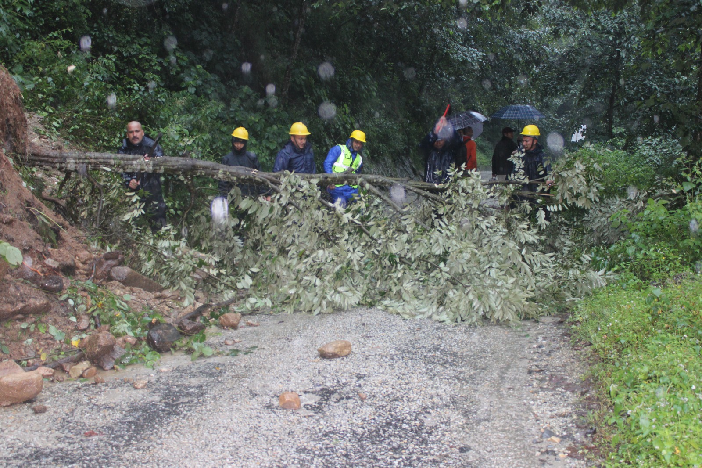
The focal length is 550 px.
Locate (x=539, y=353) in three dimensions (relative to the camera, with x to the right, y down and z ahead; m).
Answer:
(1.39, 0.88, 4.05)

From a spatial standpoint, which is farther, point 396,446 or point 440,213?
point 440,213

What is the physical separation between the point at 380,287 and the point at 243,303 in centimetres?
132

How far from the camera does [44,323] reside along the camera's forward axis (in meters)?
3.97

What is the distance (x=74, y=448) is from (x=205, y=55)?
8787mm

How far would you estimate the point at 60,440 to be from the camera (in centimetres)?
284

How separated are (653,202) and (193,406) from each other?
14.7ft

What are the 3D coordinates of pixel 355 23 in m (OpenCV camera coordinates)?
(0.12, -5.58, 14.64)

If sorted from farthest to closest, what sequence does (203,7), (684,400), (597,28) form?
(597,28) → (203,7) → (684,400)

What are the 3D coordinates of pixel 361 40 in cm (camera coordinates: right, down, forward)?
(29, -542, 1541)

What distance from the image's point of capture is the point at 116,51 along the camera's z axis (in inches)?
349

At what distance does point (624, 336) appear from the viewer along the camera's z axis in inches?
146

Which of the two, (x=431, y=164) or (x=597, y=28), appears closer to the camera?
(x=431, y=164)

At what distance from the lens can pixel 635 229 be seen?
5324mm

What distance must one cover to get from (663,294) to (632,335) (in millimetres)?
609

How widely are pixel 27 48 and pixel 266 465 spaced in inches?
281

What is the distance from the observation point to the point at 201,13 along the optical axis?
34.4 feet

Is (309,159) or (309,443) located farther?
(309,159)

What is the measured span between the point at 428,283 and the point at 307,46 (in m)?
9.70

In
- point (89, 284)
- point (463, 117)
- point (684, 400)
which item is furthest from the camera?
point (463, 117)

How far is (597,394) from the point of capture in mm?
3197

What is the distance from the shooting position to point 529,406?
323 cm

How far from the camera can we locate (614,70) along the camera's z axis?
47.1 ft
